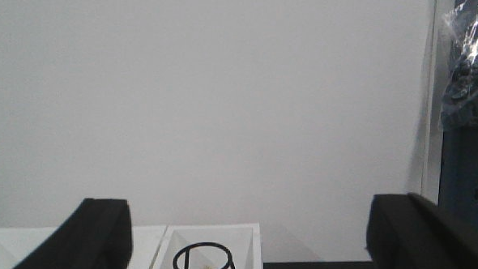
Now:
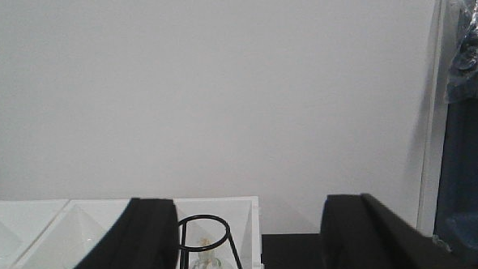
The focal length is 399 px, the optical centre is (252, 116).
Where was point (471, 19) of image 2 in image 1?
[461, 50]
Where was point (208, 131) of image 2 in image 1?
[210, 159]
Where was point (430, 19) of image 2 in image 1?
[423, 49]
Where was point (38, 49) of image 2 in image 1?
[46, 81]
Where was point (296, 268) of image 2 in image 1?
out of view
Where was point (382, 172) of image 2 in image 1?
hidden
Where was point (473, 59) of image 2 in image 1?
[464, 89]
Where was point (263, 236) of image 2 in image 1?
[265, 264]
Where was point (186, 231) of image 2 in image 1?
[189, 259]
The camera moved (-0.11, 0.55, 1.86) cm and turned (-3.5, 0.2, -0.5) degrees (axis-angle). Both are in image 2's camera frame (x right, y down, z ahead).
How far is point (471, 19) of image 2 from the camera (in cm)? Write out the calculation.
In image 1: (461, 50)
Lens distortion: small
Corrected for the turn = (461, 50) rotated by (3.5, -0.2, 0.5) degrees = (462, 27)
Shift in x = 462 - 471 = -9 px, too small to triangulate
Depth by eye ~ 56.4 cm
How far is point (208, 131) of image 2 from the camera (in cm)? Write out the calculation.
In image 1: (210, 159)
Lens distortion: small
Corrected for the turn = (210, 159) rotated by (3.5, -0.2, 0.5) degrees = (209, 134)
Shift in y = 134 - 131 = 3 px, too small to triangulate
Depth by eye ~ 69.1 cm
